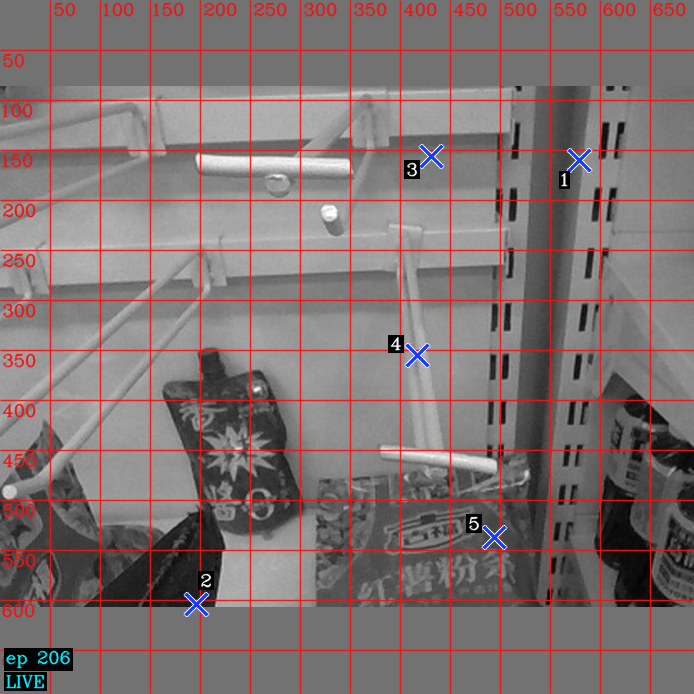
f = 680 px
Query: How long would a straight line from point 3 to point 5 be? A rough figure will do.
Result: 0.30 m.
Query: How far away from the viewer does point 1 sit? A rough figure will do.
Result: 0.52 m.
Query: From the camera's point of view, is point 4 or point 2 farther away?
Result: Point 4.
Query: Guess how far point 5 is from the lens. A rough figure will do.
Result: 0.53 m.
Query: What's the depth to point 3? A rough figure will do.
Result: 0.51 m.
